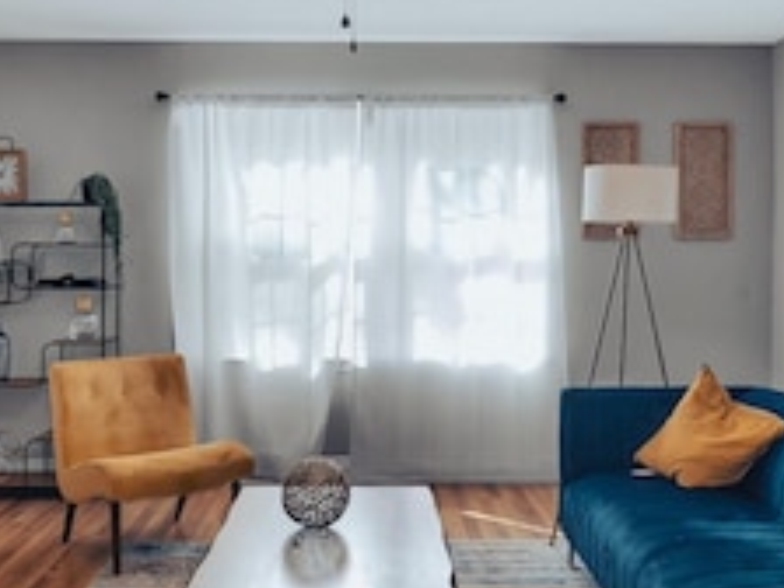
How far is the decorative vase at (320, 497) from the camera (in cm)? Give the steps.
Opposite edges: (316, 455), (316, 530)
True span ≈ 21.8 cm
Apparent span = 530 - 455 = 75 px
Focal length ≈ 1110 px
Distance from the camera = focal length × true span / apparent span = 1110 × 21.8 / 75 = 322.6 cm
